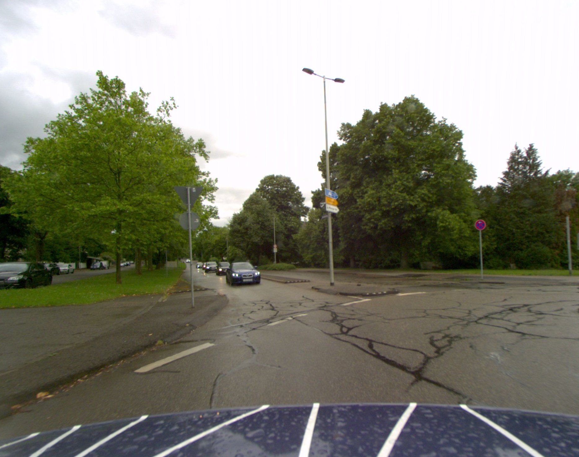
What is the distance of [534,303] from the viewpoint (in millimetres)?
8021

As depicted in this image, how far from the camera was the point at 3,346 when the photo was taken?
6.04 metres

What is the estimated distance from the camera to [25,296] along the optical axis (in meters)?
12.6

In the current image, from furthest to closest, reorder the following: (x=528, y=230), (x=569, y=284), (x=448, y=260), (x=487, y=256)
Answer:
(x=448, y=260)
(x=487, y=256)
(x=528, y=230)
(x=569, y=284)

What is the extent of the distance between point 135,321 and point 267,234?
142ft

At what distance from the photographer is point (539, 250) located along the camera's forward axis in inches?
982

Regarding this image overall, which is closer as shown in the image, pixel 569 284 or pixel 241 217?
pixel 569 284

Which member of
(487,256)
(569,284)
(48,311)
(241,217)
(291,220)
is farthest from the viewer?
(291,220)

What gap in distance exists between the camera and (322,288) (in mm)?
13677

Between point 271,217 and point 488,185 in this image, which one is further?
point 271,217

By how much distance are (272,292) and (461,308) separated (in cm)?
853

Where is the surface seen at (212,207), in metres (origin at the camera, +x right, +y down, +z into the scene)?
(-8.41, -2.14, 33.54)

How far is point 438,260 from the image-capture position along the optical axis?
34.2m

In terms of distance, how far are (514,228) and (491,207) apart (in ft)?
12.7

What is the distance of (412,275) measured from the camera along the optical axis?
71.1 feet

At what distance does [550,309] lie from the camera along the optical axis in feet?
22.8

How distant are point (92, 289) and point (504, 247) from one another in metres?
34.4

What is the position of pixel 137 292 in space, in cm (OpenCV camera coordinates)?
(-779, 340, 1546)

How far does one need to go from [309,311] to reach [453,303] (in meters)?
4.60

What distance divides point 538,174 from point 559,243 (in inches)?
279

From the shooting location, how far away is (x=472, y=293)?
416 inches

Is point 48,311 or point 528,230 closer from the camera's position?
point 48,311

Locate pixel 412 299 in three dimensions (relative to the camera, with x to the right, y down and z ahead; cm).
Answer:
(436, 249, 951)
